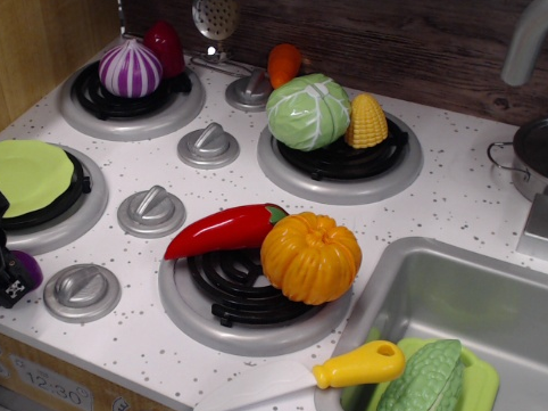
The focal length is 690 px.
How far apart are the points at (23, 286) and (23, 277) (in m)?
0.02
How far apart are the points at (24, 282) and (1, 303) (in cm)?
2.0
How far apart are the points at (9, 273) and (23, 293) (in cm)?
3.4
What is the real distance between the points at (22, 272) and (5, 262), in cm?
1.8
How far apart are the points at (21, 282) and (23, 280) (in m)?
0.01
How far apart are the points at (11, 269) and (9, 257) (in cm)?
1.0
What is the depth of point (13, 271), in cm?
44.5
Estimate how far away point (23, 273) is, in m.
0.45
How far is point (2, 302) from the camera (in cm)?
45.6
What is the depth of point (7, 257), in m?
0.43
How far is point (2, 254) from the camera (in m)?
0.44
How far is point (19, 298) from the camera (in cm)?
47.6
